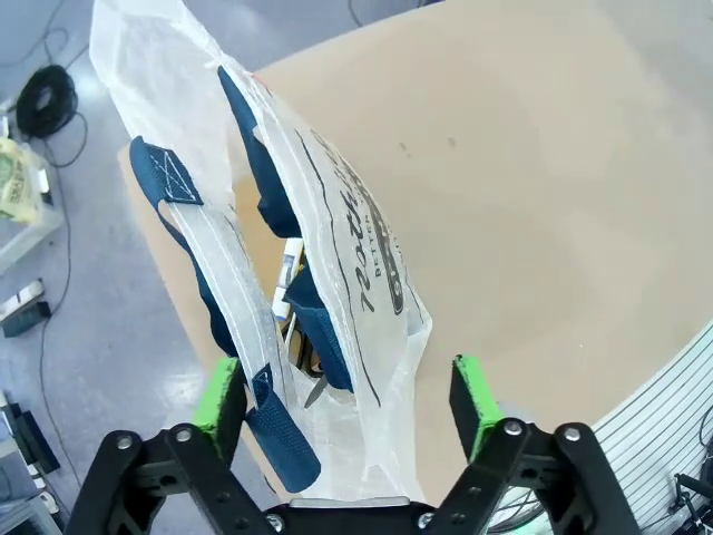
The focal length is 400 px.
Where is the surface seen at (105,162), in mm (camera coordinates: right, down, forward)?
(-1002, -440, 1355)

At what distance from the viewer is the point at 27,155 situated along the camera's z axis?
116.4 centimetres

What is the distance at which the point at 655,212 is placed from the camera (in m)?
0.454

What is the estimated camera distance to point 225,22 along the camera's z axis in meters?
1.372

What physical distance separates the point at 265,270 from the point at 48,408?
1.657 metres

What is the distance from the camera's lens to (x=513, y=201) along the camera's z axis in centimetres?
45.0

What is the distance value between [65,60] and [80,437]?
5.635ft

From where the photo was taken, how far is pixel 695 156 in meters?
0.459

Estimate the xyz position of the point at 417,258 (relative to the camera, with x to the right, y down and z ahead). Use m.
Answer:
(0.068, -0.016, 0.446)

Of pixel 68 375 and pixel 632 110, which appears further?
pixel 68 375

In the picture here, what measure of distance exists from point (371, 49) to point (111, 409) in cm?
156.5

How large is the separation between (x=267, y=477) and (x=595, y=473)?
0.445 m

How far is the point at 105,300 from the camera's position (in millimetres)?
1347

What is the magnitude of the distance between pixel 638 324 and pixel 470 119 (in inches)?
13.88

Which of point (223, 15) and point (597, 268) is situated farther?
point (223, 15)

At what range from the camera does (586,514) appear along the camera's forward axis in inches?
2.72

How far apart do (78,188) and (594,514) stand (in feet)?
5.883

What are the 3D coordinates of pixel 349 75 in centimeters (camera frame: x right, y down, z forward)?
(-0.8, -24.0, 45.3)

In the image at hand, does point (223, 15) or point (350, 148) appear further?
point (223, 15)

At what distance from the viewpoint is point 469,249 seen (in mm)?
447

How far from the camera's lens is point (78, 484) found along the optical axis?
4.360 feet
